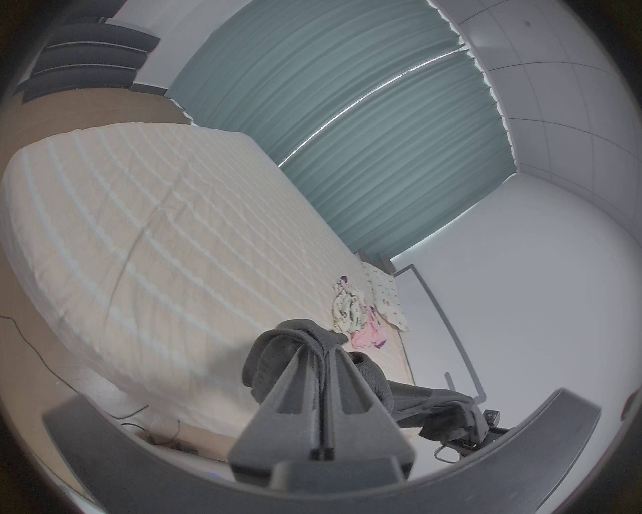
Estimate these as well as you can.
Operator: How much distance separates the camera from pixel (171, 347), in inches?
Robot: 8.0 inches
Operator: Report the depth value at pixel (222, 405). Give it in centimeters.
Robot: 21.5 centimeters
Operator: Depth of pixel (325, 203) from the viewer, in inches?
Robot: 71.1 inches
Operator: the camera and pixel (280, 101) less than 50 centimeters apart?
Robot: Nope
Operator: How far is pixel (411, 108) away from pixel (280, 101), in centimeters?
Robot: 124.0 centimeters
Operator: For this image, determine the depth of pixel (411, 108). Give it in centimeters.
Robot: 121.9 centimeters
